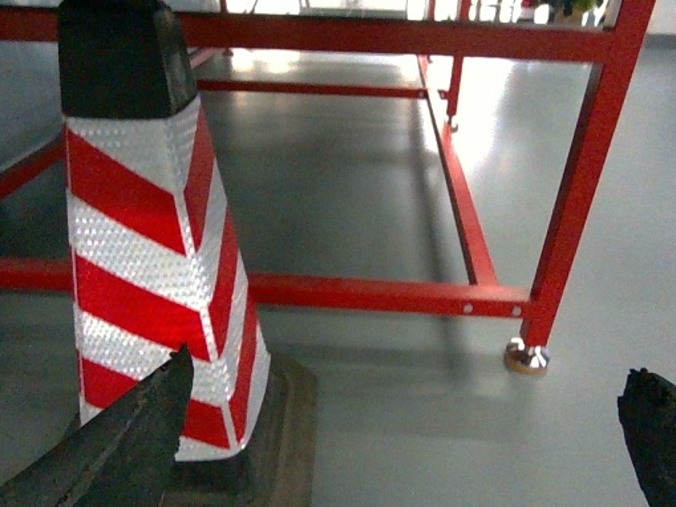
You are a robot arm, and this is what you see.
Which has the larger depth value, the point at (x=488, y=300) or the point at (x=624, y=81)? The point at (x=488, y=300).
distance camera the point at (x=238, y=372) About 0.648 m.
Tell me how far into the scene the point at (x=591, y=56) sits, measured from the camera. About 0.646 m.
Could you estimate how far the point at (x=149, y=301) is from the camera? About 0.555 m.
The point at (x=624, y=44) and the point at (x=118, y=487): which is further from the camera? The point at (x=624, y=44).
Give me the direct distance from the point at (x=149, y=301) to the point at (x=624, y=81). About 0.625 m.
